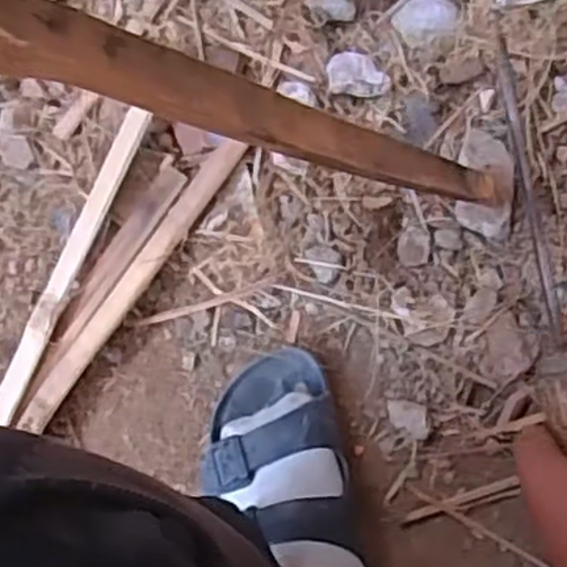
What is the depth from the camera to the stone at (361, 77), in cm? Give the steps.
Opposite edges: (326, 77), (389, 78)
Actual span parallel to the image plane ≈ 5.2 cm
Apparent span = √((389 - 326)² + (78 - 77)²) = 63 px
Focal length ≈ 840 px
Depth = focal length × actual span / apparent span = 840 × 5.2 / 63 = 69.3 cm
